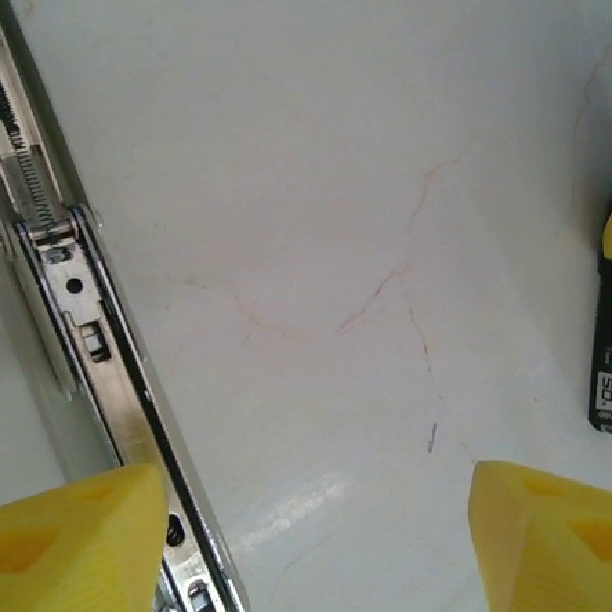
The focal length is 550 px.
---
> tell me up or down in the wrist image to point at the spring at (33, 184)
Nudge it up.
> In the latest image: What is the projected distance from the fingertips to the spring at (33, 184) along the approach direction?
The spring at (33, 184): 6.6 centimeters.
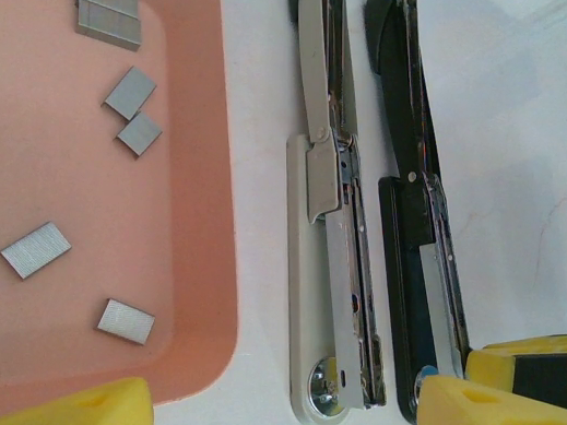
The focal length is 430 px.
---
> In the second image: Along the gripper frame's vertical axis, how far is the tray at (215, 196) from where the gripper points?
Jog 1.5 centimeters up.
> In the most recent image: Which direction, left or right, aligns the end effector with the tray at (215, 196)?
Pretty sure it's left.
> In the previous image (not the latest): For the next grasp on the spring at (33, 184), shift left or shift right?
Going by the photo, left.
